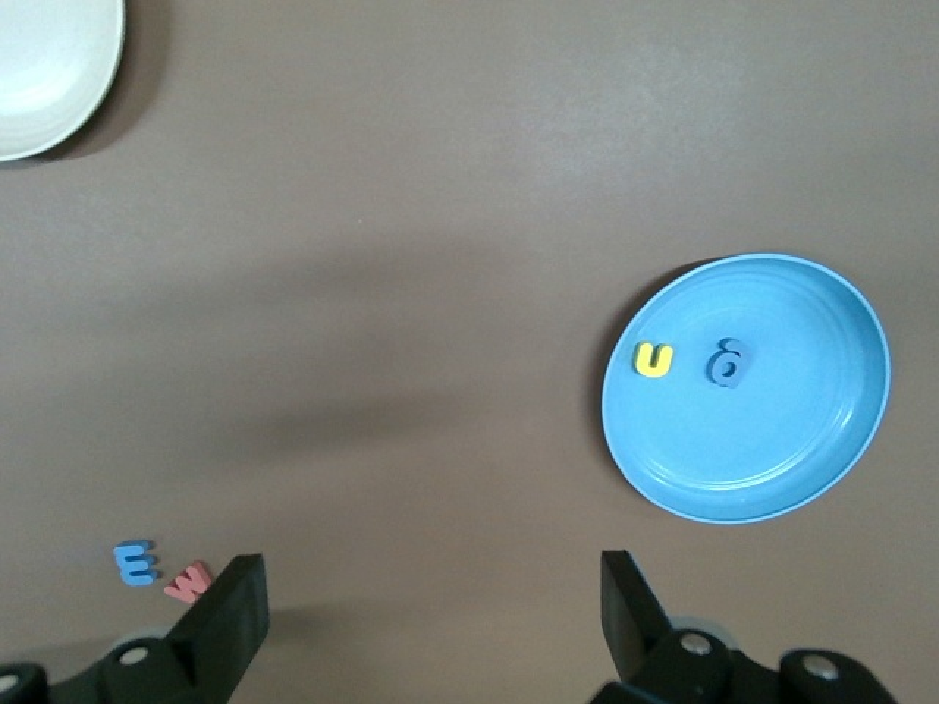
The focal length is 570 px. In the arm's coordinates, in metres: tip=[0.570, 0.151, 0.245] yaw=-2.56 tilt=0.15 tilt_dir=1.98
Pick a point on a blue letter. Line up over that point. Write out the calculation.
Blue letter: pixel (725, 363)
Where the gripper would land: (462, 347)
Error right in the image ~ 0.188 m
Error up in the image ~ -0.012 m
Image right, in the arm's axes = (cos(yaw), sin(yaw)) = (cos(-2.56), sin(-2.56)) = (-0.836, -0.549)
Image up, in the arm's axes = (-sin(yaw), cos(yaw)) = (0.549, -0.836)
Move = error right * image right + error up * image up = 0.188 * (-0.836, -0.549) + (-0.012) * (0.549, -0.836) = (-0.164, -0.093) m
Goal = tip + move = (0.570, 0.151) + (-0.164, -0.093) = (0.406, 0.058) m
Distance to move = sqrt((-0.164)**2 + (-0.093)**2) = 0.189 m
Lined up already (within 0.02 m)? 0.189 >= 0.02, so no
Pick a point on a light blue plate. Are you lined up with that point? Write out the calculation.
Light blue plate: pixel (793, 470)
Where the gripper would land: (462, 347)
Error right in the image ~ 0.245 m
Error up in the image ~ -0.094 m
Image right, in the arm's axes = (cos(yaw), sin(yaw)) = (cos(-2.56), sin(-2.56)) = (-0.836, -0.549)
Image up, in the arm's axes = (-sin(yaw), cos(yaw)) = (0.549, -0.836)
Move = error right * image right + error up * image up = 0.245 * (-0.836, -0.549) + (-0.094) * (0.549, -0.836) = (-0.256, -0.056) m
Goal = tip + move = (0.570, 0.151) + (-0.256, -0.056) = (0.314, 0.095) m
Distance to move = sqrt((-0.256)**2 + (-0.056)**2) = 0.262 m
Lined up (within 0.02 m)? 0.262 >= 0.02, so no
